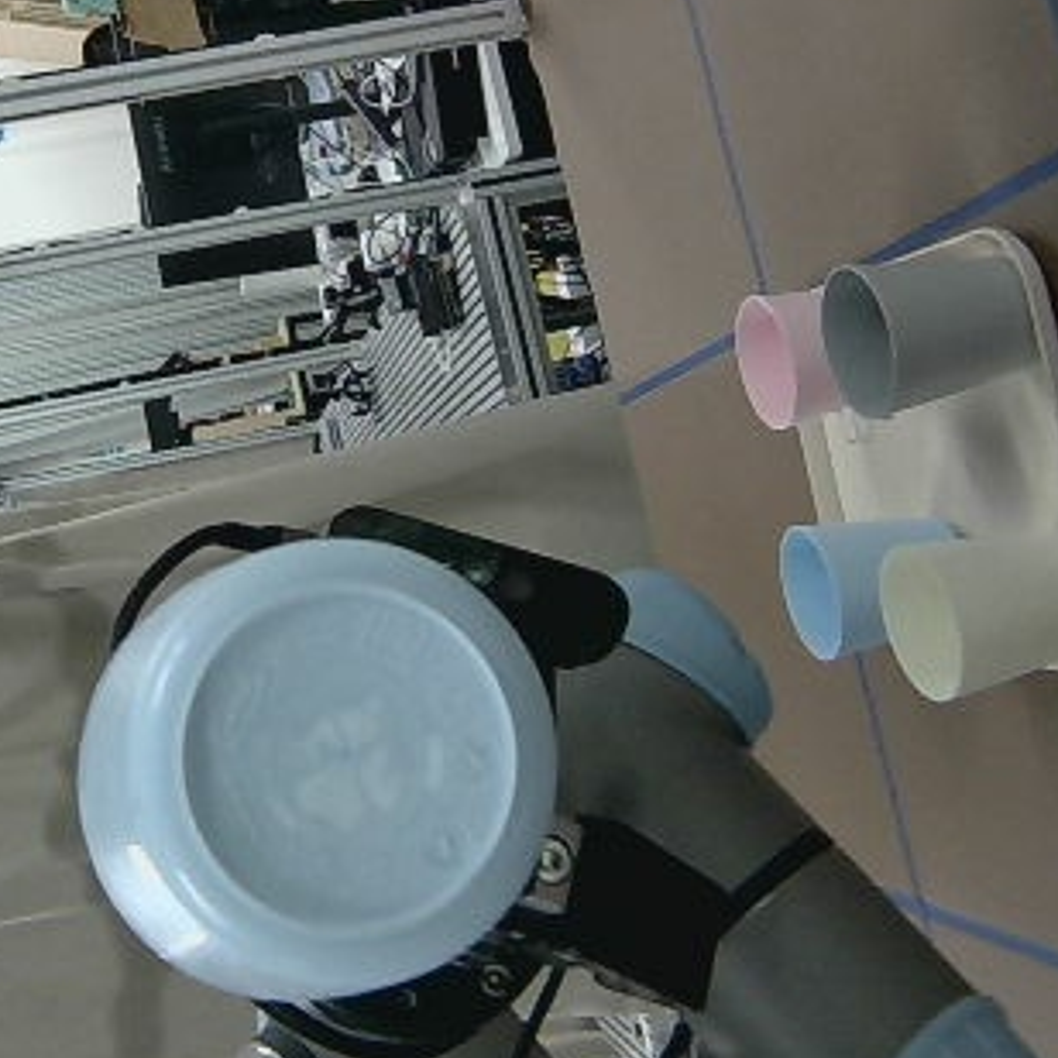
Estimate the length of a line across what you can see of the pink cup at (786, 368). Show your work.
Actual span ≈ 6.9 cm
Opposite edges: (771, 296), (798, 420)
Apparent span = sqrt((798 - 771)^2 + (420 - 296)^2) = 127 px
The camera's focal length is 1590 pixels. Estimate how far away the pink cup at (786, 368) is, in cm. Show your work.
Depth = focal length * actual span / apparent span = 1590 * 6.9 / 127 = 86.4 cm
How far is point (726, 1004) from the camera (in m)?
0.47
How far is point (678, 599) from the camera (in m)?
0.56
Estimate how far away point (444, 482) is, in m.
1.99
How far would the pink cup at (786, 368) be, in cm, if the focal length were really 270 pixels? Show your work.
Depth = focal length * actual span / apparent span = 270 * 6.9 / 127 = 14.7 cm
